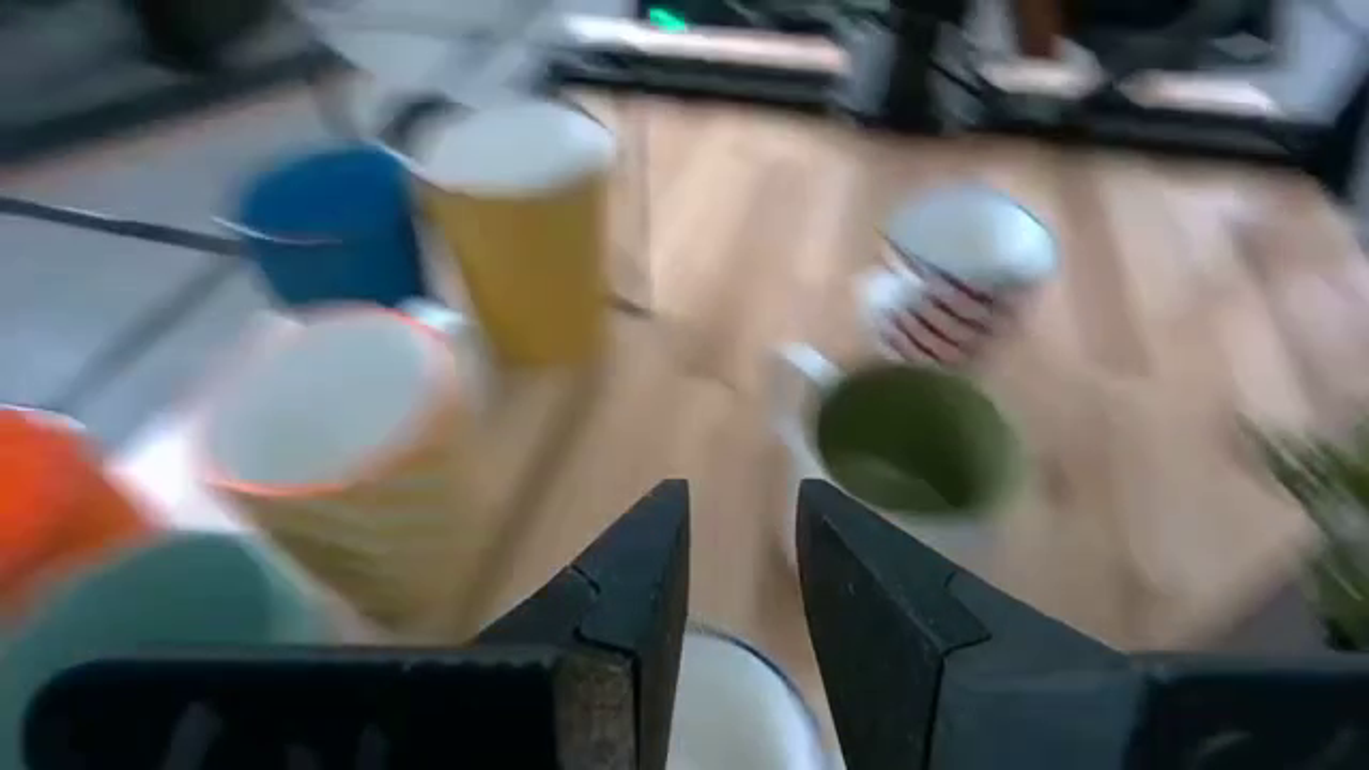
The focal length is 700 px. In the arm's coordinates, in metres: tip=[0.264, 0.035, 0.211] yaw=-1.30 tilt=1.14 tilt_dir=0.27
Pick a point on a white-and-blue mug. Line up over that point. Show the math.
White-and-blue mug: at (736, 706)
Going straight down, the gripper lands: below the picture
Error right in the picture ≈ 0.002 m
Error up in the picture ≈ 0.017 m
Picture right, in the arm's axes = (cos(yaw), sin(yaw)) = (cos(-1.30), sin(-1.30)) = (0.267, -0.964)
Picture up, in the arm's axes = (-sin(yaw), cos(yaw)) = (0.964, 0.267)
Move = error right · picture right + error up · picture up = 0.002 · (0.267, -0.964) + 0.017 · (0.964, 0.267) = (0.017, 0.003) m
New position = tip + move = (0.264, 0.035) + (0.017, 0.003) = (0.281, 0.038) m
Length of the move = √(0.017² + 0.003²) = 0.017 m
Lined up before moving (within 0.02 m)? 0.017 < 0.02, so yes
